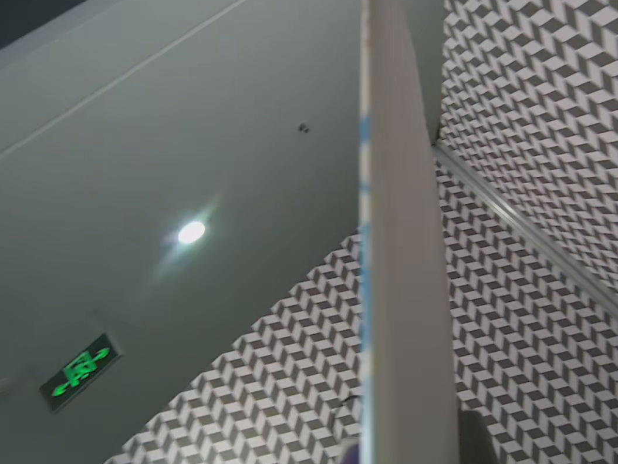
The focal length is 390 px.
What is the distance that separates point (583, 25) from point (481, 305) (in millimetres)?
545

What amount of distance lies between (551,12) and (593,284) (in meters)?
0.542

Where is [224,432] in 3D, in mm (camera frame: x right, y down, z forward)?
(-147, 355, 851)

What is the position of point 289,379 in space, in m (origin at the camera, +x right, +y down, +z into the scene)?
(-0.028, 0.269, 0.838)

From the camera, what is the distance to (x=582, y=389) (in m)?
0.681

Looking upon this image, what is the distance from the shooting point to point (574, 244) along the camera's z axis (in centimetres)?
70.2

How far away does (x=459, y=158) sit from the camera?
869 mm

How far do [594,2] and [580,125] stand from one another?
181 mm

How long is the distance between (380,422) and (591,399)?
85.6 cm

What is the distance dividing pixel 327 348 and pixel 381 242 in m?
0.803

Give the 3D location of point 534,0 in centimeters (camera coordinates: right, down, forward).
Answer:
(28.4, -27.5, 42.8)

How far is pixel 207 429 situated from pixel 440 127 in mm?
753

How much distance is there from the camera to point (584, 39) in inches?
15.77

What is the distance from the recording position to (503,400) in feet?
2.355

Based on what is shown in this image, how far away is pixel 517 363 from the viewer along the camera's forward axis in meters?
0.730

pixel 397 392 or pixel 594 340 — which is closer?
pixel 397 392

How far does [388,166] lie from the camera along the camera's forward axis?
67mm

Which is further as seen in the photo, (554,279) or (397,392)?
(554,279)

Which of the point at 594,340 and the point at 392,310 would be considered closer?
the point at 392,310

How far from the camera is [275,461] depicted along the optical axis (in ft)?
0.312

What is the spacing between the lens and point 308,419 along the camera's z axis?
79.9 centimetres
